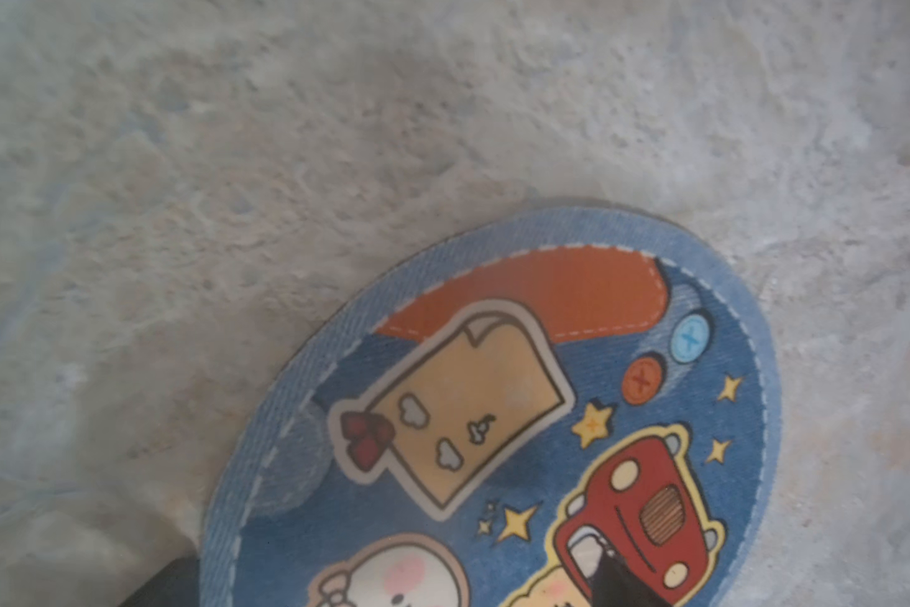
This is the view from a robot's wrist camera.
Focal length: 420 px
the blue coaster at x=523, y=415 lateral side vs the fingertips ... Right
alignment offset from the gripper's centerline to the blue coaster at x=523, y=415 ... 0.030 m to the right, 0.024 m up
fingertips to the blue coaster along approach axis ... 0.019 m
